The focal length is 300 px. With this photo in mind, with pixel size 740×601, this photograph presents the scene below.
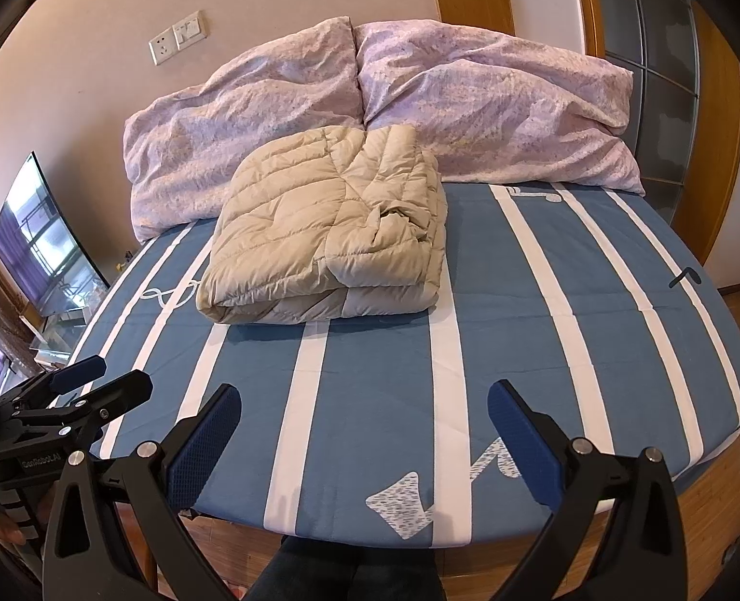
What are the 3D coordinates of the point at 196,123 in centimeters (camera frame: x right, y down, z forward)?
(-36.4, -37.4, 46.9)

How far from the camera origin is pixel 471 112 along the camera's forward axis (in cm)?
40.6

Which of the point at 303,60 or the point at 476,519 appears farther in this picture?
the point at 303,60

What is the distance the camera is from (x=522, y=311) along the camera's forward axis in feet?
0.930

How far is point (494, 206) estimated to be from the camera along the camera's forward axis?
0.424 meters

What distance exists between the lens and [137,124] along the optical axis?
46.8 centimetres

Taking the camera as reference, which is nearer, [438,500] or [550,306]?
[438,500]

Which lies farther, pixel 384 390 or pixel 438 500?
pixel 384 390

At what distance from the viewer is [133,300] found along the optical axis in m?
0.431

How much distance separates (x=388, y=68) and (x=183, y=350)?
1.782 feet

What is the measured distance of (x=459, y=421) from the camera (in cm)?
22.1

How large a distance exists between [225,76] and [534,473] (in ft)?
2.292

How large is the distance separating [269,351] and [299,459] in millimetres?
125

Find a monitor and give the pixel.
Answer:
(43, 237)

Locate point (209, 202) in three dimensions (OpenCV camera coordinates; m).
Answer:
(-0.342, -0.210, 0.548)

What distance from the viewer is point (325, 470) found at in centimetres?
21.0

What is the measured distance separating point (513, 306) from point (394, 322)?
12.8 cm

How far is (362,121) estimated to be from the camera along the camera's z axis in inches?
20.28
